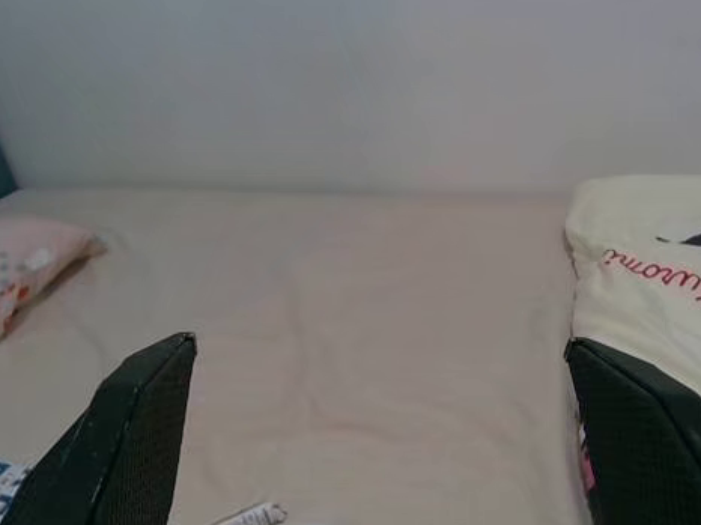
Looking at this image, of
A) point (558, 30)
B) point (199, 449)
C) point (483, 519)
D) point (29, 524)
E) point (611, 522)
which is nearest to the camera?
point (29, 524)

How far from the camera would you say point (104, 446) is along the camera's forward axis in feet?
0.24

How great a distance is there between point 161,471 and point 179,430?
11 mm

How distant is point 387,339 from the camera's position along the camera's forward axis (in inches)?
29.82

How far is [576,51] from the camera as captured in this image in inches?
35.84

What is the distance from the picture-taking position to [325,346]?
2.492ft

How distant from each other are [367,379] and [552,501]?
239 mm

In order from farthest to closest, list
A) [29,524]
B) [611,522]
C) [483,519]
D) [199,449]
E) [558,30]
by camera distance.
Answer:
[558,30] → [199,449] → [483,519] → [611,522] → [29,524]

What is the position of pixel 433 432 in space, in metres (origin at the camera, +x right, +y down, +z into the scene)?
(0.084, 0.172, 0.618)

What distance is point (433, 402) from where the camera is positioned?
0.66 m

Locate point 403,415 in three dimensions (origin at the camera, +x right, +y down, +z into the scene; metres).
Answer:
(0.056, 0.161, 0.643)

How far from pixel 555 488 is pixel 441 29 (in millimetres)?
681

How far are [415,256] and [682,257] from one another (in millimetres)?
339

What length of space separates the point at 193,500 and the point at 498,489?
0.935 feet

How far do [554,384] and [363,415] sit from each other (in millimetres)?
204

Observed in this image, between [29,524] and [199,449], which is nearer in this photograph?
[29,524]

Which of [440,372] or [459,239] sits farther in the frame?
[459,239]

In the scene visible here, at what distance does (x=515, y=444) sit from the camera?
591mm

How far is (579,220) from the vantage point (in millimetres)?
866

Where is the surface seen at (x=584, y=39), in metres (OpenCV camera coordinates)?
(0.334, -0.318, 0.900)

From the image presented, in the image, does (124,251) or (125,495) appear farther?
(124,251)

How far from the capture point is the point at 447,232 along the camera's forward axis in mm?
949

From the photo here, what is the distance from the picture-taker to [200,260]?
3.143 ft
